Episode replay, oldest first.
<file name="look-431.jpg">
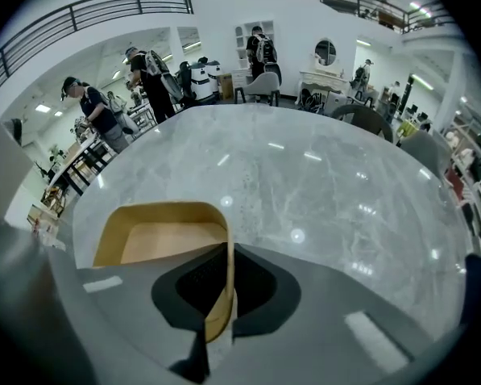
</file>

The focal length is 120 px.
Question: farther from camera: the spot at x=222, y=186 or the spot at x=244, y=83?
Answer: spot at x=244, y=83

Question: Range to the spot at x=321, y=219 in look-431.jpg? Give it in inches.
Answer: 6

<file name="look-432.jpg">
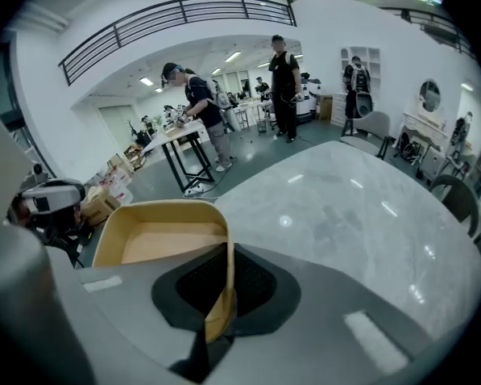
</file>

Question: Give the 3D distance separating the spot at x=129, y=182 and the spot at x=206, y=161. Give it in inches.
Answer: 86

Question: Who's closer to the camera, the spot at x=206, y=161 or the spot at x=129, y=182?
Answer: spot at x=206, y=161

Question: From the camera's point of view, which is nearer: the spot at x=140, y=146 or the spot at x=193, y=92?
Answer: spot at x=193, y=92

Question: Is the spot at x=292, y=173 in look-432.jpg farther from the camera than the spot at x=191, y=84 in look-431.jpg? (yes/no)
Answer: no

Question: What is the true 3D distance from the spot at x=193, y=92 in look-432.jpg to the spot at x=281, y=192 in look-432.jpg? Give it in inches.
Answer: 50

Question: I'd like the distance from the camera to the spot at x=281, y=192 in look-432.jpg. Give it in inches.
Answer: 13

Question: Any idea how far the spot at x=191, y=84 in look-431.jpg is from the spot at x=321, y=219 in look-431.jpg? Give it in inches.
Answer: 123

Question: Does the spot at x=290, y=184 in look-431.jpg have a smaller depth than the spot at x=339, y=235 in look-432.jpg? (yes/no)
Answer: yes

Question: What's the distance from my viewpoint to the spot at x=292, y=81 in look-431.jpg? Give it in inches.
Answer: 78

